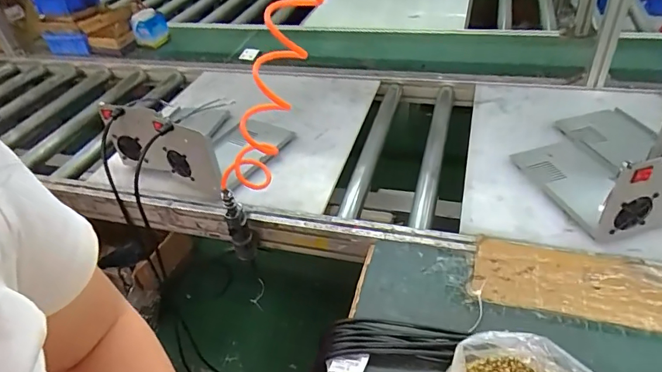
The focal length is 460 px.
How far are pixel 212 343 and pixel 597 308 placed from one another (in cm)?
123.7

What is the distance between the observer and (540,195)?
88.6 centimetres

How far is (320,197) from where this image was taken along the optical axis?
1.012 m

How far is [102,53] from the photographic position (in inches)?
62.12

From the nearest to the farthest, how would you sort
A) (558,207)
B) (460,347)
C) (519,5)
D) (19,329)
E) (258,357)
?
(19,329) → (460,347) → (558,207) → (258,357) → (519,5)

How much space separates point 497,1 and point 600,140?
1389 mm

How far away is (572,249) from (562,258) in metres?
0.040

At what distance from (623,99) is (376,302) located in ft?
2.921

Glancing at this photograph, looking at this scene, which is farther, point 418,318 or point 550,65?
point 550,65

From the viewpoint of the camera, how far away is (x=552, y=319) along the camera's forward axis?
0.705 m

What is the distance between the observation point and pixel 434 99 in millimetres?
1344

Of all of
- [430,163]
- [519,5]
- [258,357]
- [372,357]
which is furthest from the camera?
[519,5]

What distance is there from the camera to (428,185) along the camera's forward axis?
102.2 cm

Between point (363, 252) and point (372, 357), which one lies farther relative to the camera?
point (363, 252)

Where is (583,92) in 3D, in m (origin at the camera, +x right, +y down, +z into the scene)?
(0.670, -0.249, 1.215)

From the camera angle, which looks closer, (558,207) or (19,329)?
(19,329)

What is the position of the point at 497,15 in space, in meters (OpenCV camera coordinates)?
(0.835, -0.853, 2.290)

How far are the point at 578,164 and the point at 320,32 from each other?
1058mm

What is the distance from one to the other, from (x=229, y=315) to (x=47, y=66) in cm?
110.6

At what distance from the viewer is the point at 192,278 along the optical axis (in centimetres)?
180.8

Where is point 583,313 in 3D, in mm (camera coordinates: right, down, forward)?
(394, 200, 715)

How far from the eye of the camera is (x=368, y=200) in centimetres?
127.5

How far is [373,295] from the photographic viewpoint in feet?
2.543
